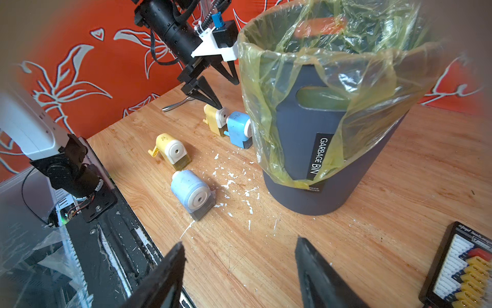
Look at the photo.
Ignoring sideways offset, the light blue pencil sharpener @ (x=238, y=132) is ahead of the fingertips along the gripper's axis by 14 inches.
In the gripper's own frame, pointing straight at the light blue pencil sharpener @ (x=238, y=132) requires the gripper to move down.
